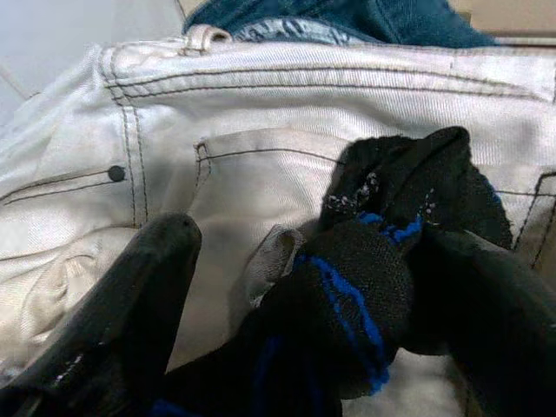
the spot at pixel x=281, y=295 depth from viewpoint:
81 millimeters.
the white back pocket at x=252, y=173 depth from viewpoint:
127 millimeters.
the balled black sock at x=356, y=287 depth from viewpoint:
75 millimeters.
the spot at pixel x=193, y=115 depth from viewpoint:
147 millimeters.
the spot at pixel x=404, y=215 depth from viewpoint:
92 millimeters.
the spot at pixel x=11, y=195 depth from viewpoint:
155 millimeters.
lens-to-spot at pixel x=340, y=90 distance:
122 millimeters.
